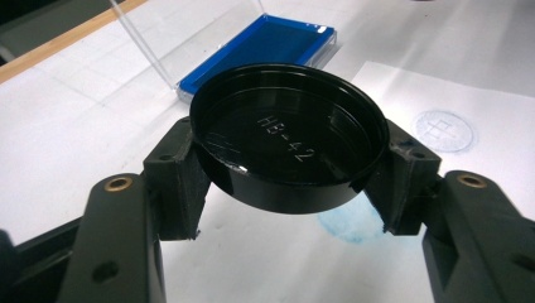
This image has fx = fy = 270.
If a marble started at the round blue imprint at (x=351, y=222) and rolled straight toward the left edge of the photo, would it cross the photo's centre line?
Yes
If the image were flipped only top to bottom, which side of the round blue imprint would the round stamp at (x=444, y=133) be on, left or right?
Right
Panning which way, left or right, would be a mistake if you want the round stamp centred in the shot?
Left
